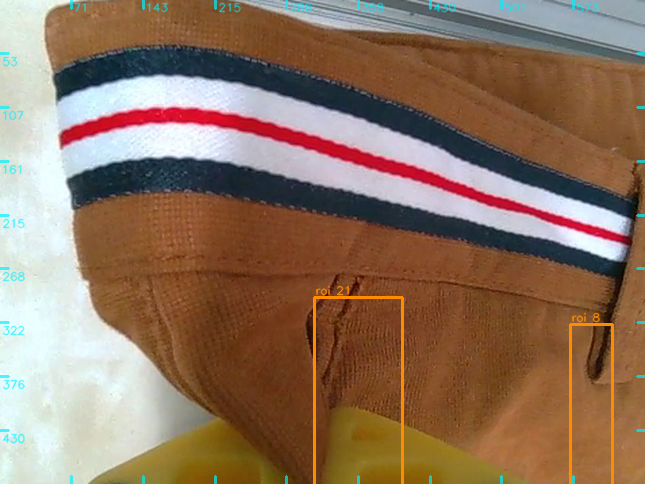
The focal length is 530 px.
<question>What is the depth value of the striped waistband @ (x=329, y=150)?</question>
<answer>104 millimetres</answer>
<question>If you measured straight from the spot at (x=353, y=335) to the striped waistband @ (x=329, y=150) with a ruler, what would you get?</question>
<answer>44 millimetres</answer>
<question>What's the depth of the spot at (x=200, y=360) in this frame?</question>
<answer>78 millimetres</answer>
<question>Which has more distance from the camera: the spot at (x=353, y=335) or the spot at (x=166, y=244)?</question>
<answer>the spot at (x=353, y=335)</answer>
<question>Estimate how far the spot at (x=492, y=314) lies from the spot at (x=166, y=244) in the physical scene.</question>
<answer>98 millimetres</answer>
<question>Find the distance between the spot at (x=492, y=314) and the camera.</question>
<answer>147 millimetres</answer>
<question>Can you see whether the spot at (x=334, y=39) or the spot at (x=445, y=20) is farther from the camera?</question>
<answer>the spot at (x=445, y=20)</answer>
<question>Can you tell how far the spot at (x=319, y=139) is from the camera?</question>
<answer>102 millimetres</answer>
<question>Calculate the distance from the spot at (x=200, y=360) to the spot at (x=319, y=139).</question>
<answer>48 millimetres</answer>
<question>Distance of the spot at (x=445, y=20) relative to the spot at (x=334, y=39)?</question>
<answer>74 millimetres</answer>
